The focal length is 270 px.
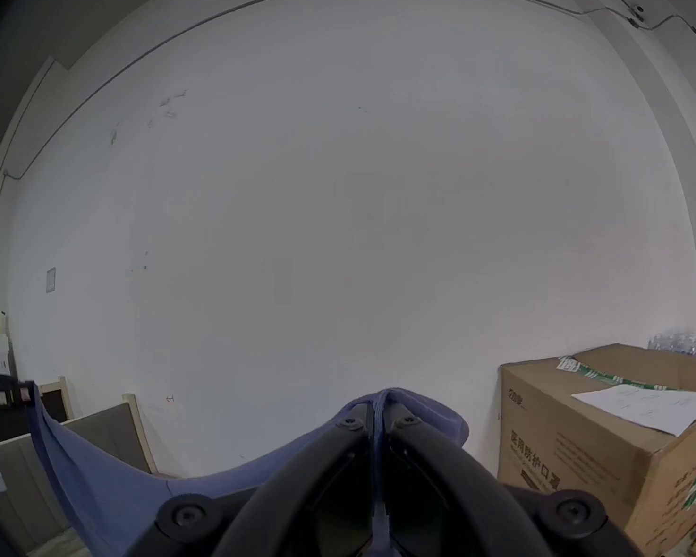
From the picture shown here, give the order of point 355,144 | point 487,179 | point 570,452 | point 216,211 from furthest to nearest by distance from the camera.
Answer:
point 216,211 > point 355,144 > point 487,179 > point 570,452

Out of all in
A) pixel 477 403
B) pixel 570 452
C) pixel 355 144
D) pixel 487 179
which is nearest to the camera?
pixel 570 452

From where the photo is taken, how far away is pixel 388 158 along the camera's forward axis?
850 millimetres

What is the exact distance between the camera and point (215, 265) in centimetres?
91.0

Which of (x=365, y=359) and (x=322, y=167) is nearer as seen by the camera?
(x=365, y=359)

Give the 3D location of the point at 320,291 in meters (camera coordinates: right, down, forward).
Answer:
(-0.086, 0.041, 0.844)

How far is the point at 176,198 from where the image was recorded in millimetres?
972

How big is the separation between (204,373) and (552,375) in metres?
1.151

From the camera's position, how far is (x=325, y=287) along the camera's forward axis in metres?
0.843

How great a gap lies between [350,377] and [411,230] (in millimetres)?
501

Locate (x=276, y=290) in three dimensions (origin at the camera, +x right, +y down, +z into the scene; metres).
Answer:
(-0.236, 0.037, 0.866)

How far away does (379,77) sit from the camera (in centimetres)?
88.8

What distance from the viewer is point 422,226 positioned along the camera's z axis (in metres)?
0.814

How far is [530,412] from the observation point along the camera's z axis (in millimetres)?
522

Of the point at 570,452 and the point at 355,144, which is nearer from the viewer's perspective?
the point at 570,452

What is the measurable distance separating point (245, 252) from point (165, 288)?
409 millimetres

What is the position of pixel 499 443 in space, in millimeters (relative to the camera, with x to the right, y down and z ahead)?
(511, 578, 712)

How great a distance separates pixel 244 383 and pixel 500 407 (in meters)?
0.883

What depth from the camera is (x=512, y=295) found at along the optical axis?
753 mm

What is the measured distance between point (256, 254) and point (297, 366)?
1.304ft

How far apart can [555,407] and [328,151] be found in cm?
100.4

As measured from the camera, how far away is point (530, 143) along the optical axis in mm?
774
